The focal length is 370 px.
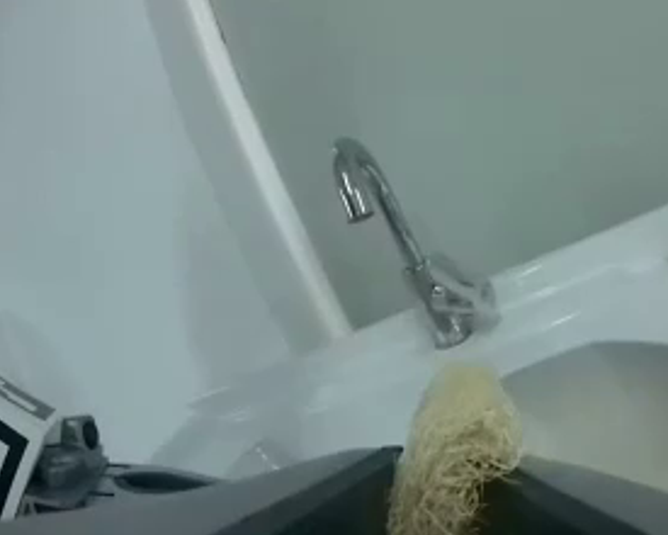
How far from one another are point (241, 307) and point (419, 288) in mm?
302

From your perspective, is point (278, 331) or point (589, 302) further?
point (278, 331)

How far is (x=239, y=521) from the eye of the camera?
6.4cm

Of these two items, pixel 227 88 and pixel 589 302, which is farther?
pixel 227 88

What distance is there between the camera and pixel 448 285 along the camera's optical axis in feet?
1.297

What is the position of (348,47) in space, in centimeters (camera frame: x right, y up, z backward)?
(0.9, 38.7, -59.9)

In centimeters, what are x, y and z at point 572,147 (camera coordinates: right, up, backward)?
(37.4, 19.9, -49.0)

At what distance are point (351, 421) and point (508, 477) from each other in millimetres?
393

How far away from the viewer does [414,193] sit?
613 mm

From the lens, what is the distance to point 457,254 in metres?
0.605

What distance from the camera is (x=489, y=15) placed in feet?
1.624

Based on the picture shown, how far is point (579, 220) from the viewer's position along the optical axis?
0.509 meters

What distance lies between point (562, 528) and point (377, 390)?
0.385 metres

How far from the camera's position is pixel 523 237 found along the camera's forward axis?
1.820ft

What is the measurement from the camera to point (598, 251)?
379 mm

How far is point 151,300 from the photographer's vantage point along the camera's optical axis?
68.2 centimetres

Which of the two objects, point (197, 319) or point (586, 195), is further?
point (197, 319)

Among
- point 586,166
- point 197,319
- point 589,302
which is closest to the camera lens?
point 589,302

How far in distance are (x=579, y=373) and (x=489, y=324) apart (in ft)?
0.414

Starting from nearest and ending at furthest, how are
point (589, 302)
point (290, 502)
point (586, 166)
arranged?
point (290, 502), point (589, 302), point (586, 166)

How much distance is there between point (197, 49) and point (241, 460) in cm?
69.6

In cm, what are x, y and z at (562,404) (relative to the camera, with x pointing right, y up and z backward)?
(22.7, -14.6, -31.5)

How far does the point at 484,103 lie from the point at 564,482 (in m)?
0.598
